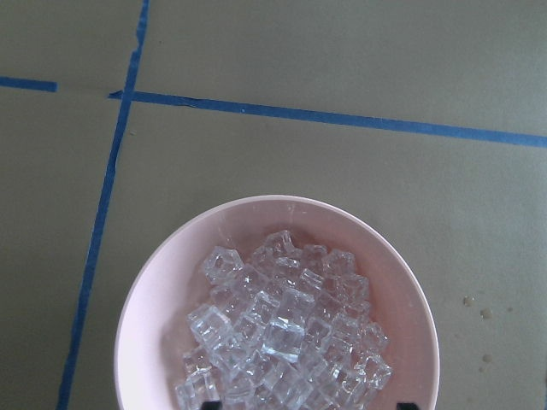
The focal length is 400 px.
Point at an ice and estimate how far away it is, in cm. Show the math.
Location: (223, 260)
Opposite edges: (205, 274), (236, 250)
Size in the image = sqrt((236 - 205)**2 + (274 - 250)**2) = 39 px
Actual size ~ 3.1 cm
Depth = focal length * actual size / size in the image = 400 * 3.1 / 39 = 31.8 cm
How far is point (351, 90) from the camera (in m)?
0.37
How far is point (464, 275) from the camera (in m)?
0.34
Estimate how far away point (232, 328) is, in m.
0.29
